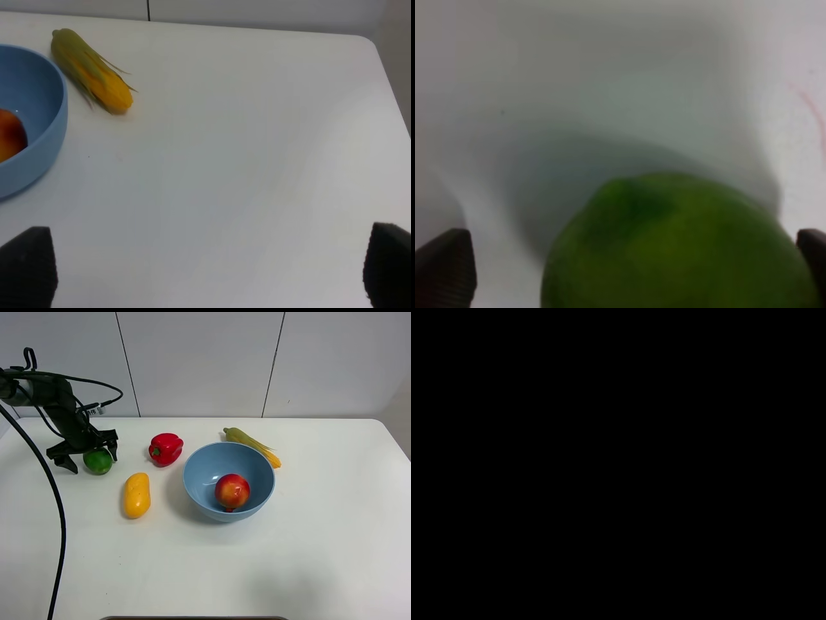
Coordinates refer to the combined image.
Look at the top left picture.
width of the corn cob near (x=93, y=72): 55 millimetres
